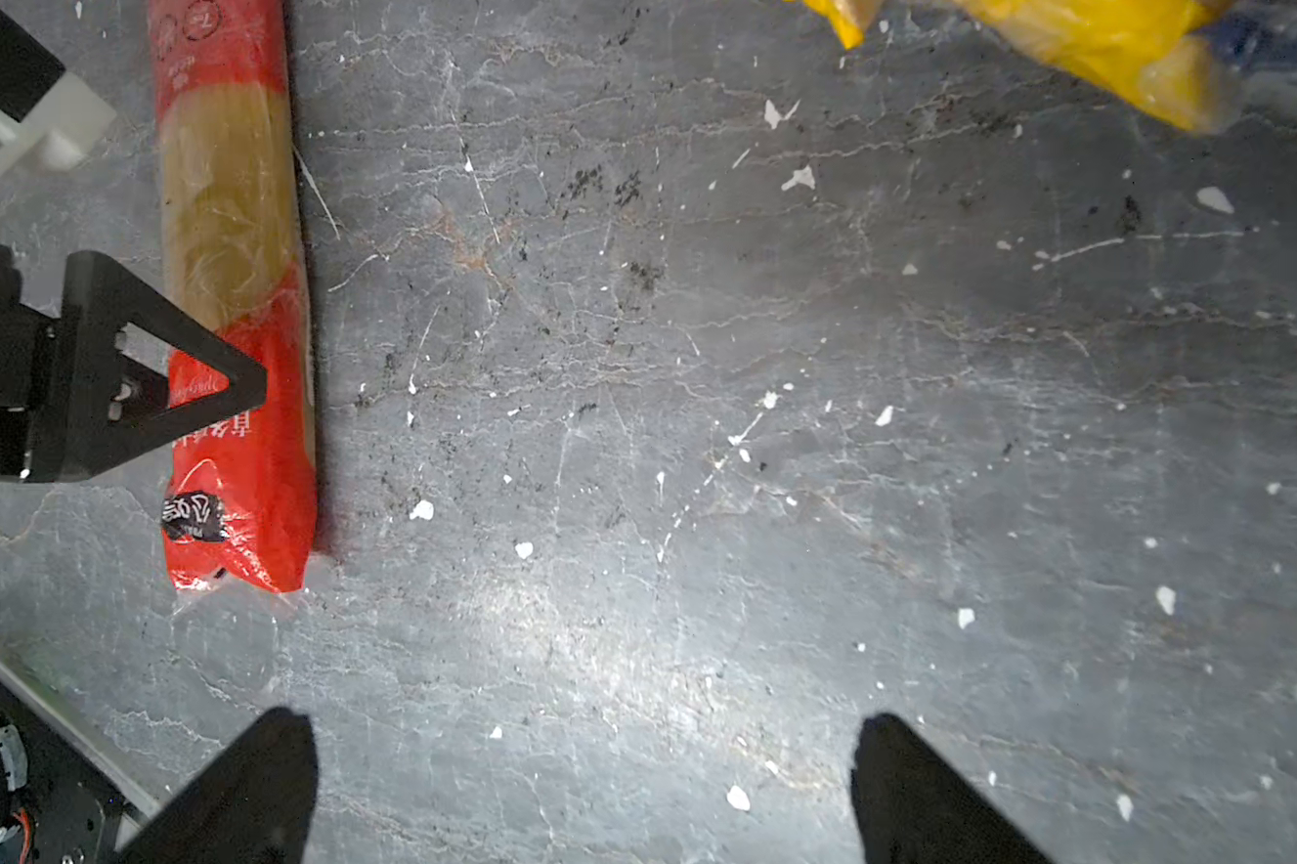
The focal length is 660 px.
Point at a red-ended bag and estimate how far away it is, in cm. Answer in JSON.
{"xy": [242, 490], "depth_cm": 28.0}
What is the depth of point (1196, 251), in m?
0.18
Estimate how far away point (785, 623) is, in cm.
22.5
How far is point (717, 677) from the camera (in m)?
0.23
